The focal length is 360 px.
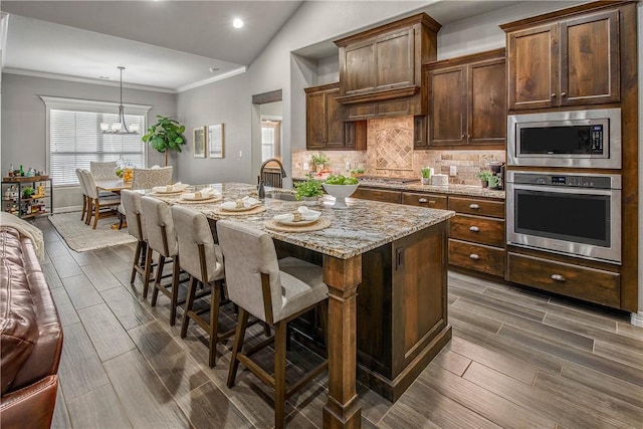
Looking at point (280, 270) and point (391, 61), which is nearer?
point (280, 270)

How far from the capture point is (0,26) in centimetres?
464

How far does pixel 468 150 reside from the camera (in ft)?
13.9

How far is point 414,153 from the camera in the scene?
15.9ft

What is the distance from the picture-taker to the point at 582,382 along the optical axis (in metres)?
2.05

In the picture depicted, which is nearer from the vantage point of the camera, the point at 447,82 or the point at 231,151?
the point at 447,82

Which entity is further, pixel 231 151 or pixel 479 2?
pixel 231 151

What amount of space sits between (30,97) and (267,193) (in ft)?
22.7

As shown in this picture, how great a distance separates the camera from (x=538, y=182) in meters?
3.12

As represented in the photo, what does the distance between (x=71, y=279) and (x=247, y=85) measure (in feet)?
15.1

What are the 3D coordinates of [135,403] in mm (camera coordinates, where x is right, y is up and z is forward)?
(-983, -996, 1877)

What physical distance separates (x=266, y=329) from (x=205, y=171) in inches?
256

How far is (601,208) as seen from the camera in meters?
2.83

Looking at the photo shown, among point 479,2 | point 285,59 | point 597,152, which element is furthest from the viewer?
point 285,59

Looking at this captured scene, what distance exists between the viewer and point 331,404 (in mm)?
1676

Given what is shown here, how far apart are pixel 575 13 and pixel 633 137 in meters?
1.10

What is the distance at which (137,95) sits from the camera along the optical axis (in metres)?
8.64

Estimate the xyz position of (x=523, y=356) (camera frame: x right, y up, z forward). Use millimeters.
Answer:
(1319, -923, 2318)

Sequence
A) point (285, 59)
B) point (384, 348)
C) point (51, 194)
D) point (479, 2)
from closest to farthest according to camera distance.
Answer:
point (384, 348)
point (479, 2)
point (285, 59)
point (51, 194)

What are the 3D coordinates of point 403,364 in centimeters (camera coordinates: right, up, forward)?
(46, -84, 200)

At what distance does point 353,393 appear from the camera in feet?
5.56

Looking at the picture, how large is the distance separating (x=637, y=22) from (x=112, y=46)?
262 inches

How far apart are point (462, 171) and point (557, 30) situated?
1753 millimetres
